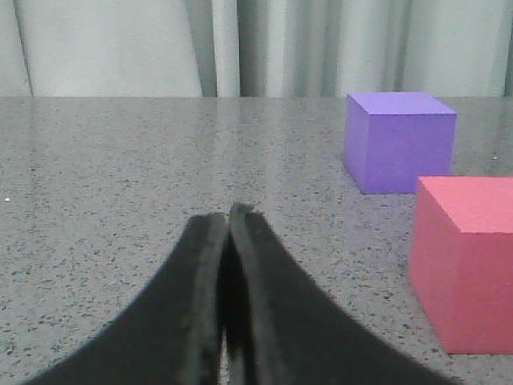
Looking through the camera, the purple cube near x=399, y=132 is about 397 millimeters away.
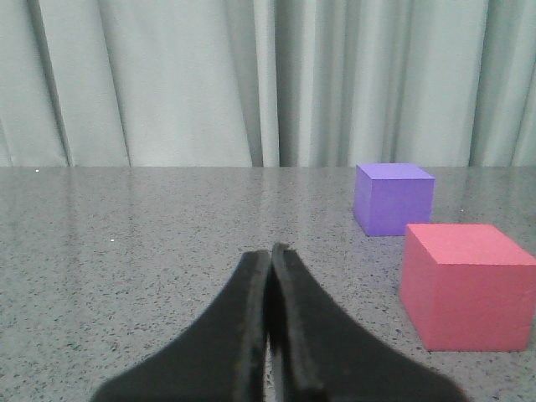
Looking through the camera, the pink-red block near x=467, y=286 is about 240 millimeters away.
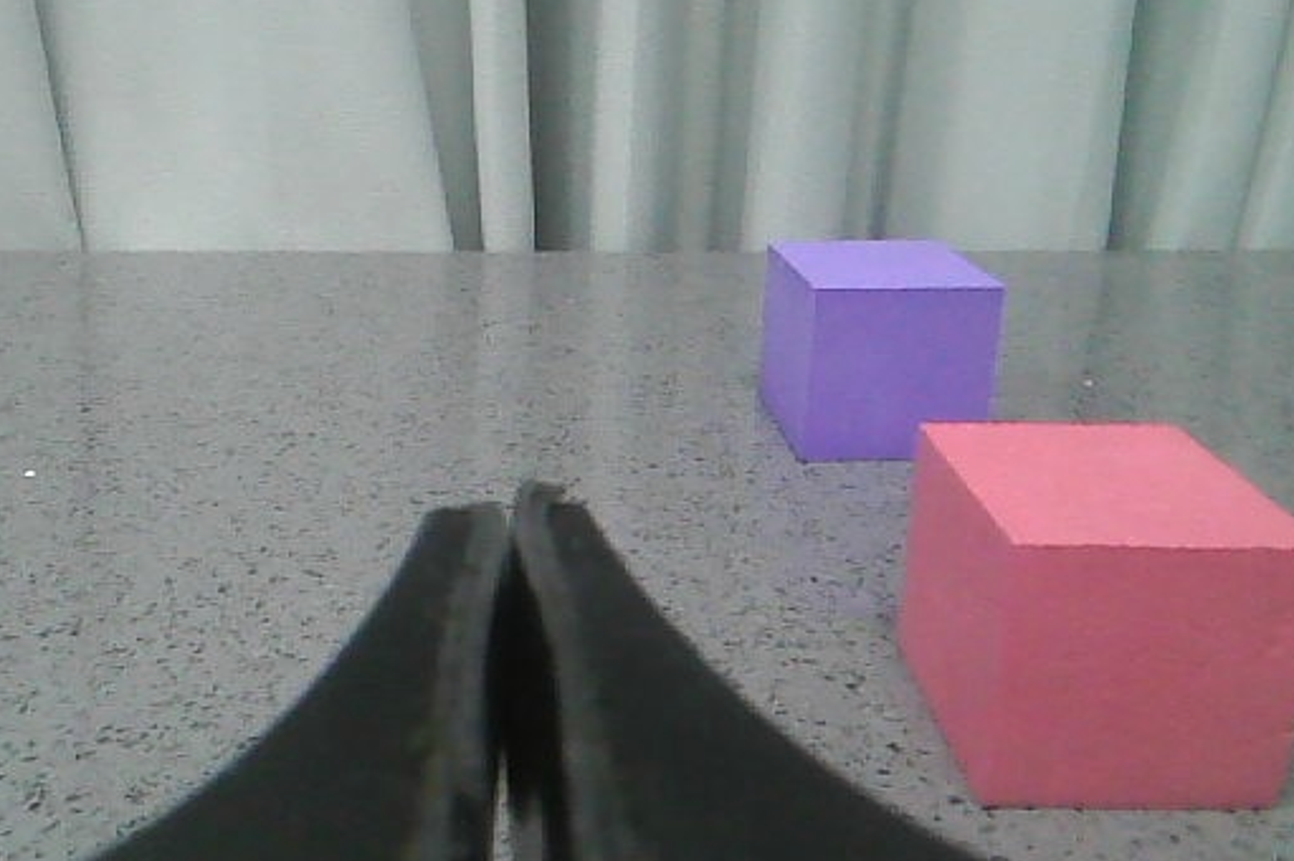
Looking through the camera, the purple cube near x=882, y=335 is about 398 millimeters away.
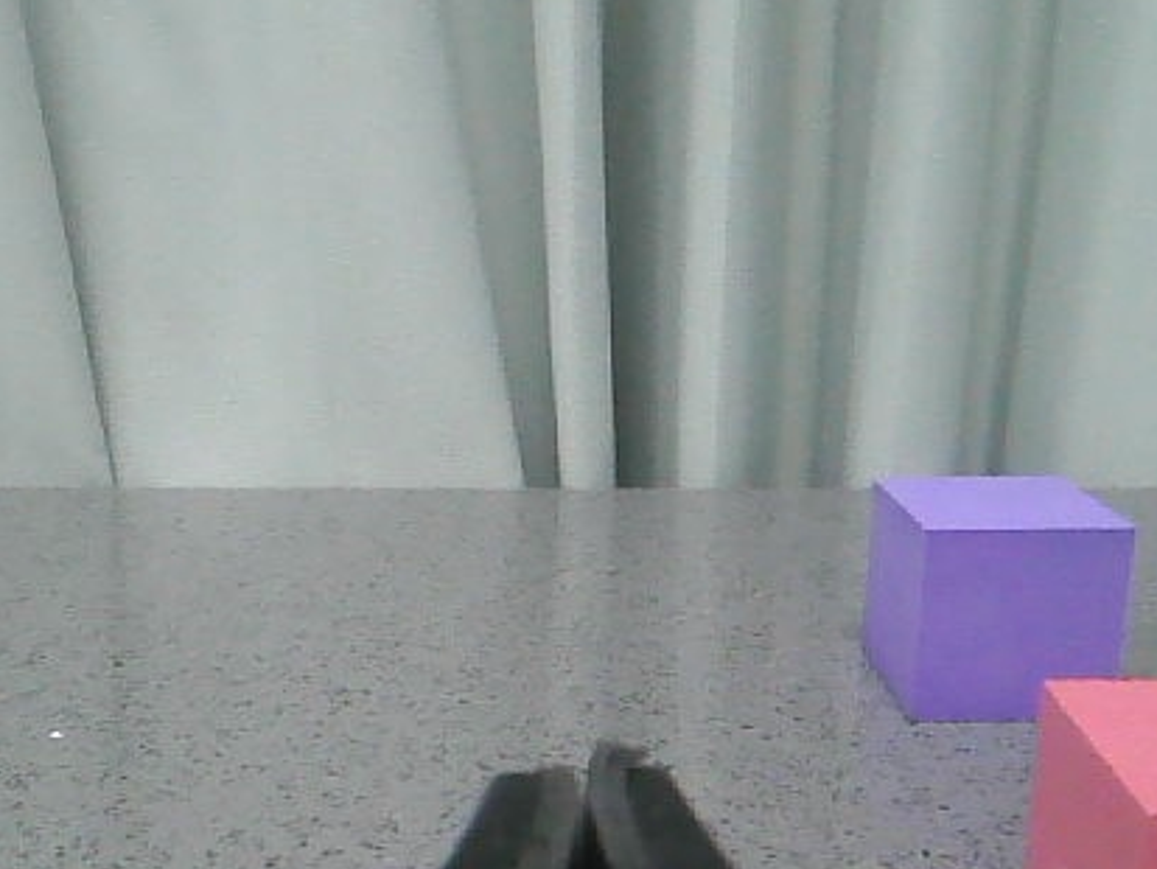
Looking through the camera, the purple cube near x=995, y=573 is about 396 millimeters away.
